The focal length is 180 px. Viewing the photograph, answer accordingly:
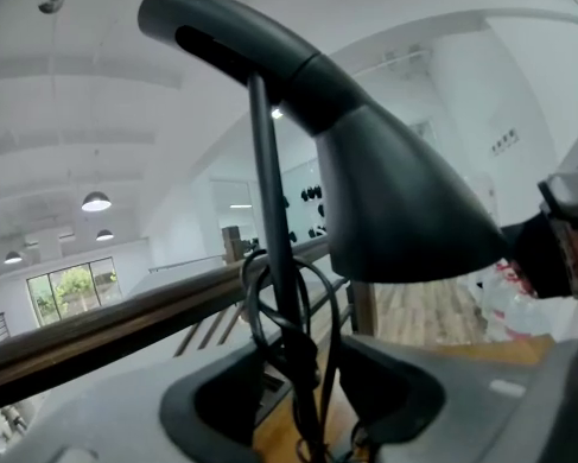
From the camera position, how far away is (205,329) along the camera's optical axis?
1.543 m

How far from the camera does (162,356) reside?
113.2 centimetres

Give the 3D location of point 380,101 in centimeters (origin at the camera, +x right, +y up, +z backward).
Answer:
(147.5, 218.7, -246.3)

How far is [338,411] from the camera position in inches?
9.35

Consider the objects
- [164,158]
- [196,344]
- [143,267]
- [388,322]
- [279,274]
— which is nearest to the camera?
[279,274]

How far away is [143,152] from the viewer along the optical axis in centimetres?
307.5

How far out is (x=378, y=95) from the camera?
8.068 feet

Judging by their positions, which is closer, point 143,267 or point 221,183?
point 221,183

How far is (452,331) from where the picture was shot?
1.142 meters

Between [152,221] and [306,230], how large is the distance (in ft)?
13.553

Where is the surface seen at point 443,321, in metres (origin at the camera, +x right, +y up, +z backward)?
(1.578, -0.880, -1.338)

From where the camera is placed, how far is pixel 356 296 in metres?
1.039

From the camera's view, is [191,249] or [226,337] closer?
[226,337]

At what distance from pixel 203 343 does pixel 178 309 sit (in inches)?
66.74

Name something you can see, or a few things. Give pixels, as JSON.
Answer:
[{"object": "thin stem", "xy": [271, 211]}]

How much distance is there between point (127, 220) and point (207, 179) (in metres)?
4.115

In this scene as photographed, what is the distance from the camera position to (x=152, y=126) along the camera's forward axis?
2718mm

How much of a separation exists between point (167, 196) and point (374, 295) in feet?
12.689
